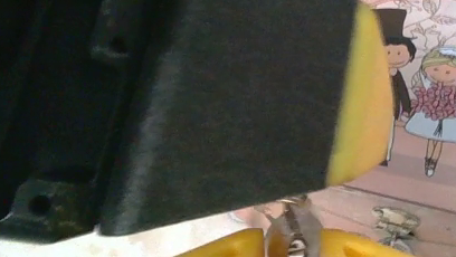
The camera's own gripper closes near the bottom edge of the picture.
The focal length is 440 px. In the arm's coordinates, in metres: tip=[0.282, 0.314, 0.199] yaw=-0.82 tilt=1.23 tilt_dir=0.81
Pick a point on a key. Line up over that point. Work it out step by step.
Key: at (292, 241)
Where the gripper would land: (292, 251)
Gap right in the image: about 0.000 m
Gap up in the image: about 0.003 m
Image right, in the arm's axes = (cos(yaw), sin(yaw)) = (cos(-0.82), sin(-0.82)) = (0.682, -0.731)
Image up, in the arm's axes = (-sin(yaw), cos(yaw)) = (0.731, 0.682)
Move = gap right * image right + gap up * image up = 0.000 * (0.682, -0.731) + 0.003 * (0.731, 0.682) = (0.002, 0.002) m
New position = tip + move = (0.282, 0.314) + (0.002, 0.002) = (0.284, 0.316) m
Length of the move = sqrt(0.002^2 + 0.002^2) = 0.003 m
Lined up already (within 0.02 m)? 0.003 < 0.02, so yes
